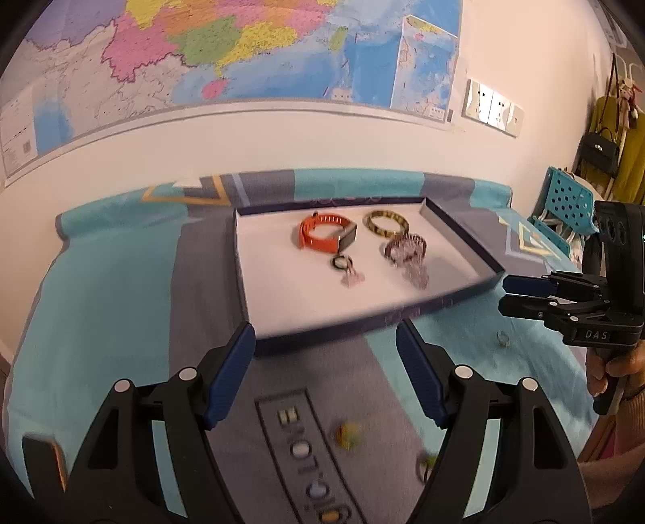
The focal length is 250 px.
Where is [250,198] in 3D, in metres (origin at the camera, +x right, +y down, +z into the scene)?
(-0.103, -0.087, 0.331)

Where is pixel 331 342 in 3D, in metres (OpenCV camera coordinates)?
(0.006, 0.062, 0.183)

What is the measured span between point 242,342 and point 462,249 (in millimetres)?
296

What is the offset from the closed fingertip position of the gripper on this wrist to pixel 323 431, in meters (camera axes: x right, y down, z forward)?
(0.000, 0.074, 0.001)

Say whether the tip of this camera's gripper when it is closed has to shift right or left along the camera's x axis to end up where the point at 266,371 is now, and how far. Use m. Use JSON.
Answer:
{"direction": "left", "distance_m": 0.041}

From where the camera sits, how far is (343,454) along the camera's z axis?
11.9cm

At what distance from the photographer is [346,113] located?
0.314 m

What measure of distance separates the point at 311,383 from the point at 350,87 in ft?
1.175

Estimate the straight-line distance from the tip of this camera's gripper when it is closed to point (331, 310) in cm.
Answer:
7.8

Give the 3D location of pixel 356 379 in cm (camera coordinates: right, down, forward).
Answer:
(2.3, 8.5, 16.3)

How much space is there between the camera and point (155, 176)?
27.5cm

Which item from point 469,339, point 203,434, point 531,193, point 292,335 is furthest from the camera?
point 531,193

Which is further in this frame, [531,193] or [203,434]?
[531,193]

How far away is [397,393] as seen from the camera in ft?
0.509

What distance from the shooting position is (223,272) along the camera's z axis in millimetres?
227

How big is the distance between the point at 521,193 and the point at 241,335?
0.819 meters

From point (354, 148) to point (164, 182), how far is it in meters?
0.286

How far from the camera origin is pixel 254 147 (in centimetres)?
30.7

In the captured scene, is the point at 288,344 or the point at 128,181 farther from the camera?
the point at 128,181

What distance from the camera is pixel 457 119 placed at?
1.191 ft

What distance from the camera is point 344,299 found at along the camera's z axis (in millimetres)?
219

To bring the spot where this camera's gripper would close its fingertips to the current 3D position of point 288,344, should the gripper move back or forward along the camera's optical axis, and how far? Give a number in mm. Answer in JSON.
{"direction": "forward", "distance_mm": 33}

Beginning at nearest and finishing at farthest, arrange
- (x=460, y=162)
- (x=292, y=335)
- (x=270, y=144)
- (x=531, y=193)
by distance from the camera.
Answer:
1. (x=292, y=335)
2. (x=270, y=144)
3. (x=460, y=162)
4. (x=531, y=193)

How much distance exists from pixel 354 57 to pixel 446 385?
0.375 m

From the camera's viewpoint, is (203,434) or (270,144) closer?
(203,434)

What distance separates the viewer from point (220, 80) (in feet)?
0.758

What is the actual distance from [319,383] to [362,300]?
0.285ft
